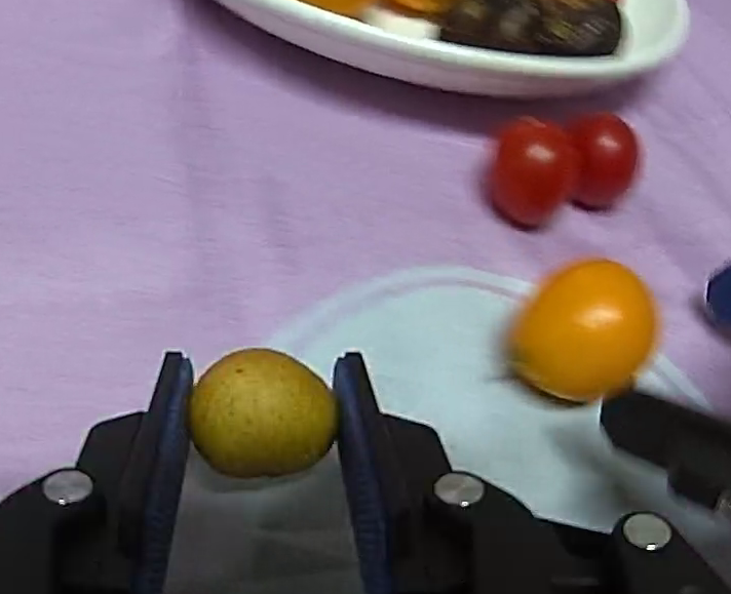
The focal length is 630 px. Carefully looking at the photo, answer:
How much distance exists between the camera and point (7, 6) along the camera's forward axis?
0.198 metres

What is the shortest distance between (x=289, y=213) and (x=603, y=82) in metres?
0.121

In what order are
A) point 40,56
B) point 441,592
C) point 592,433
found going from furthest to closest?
point 40,56 → point 592,433 → point 441,592

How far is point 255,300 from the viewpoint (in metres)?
0.158

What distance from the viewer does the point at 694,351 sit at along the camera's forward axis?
0.588ft

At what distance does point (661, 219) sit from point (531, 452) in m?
0.108

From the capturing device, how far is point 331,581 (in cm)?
12.6

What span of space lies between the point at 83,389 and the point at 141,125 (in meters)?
0.087

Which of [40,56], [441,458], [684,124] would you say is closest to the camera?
[441,458]

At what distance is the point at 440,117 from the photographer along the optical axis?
210 mm

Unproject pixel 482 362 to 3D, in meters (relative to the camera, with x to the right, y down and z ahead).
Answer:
(0.030, 0.017, 0.162)

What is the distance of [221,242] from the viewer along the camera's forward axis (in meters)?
0.164

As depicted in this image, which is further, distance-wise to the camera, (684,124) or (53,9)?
(684,124)

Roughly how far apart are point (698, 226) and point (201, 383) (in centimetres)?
18.7

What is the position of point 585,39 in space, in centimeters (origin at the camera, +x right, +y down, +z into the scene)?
(8.2, -8.8, 20.3)

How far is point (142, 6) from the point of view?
8.29 inches

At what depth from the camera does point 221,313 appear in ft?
0.505

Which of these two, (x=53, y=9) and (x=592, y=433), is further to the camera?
(x=53, y=9)

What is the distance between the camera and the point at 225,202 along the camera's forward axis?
171 millimetres

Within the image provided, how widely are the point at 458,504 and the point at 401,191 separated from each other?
12.2 centimetres

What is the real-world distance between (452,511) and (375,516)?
0.012 metres

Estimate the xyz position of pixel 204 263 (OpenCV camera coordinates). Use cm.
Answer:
(-4.2, -0.9, 16.0)
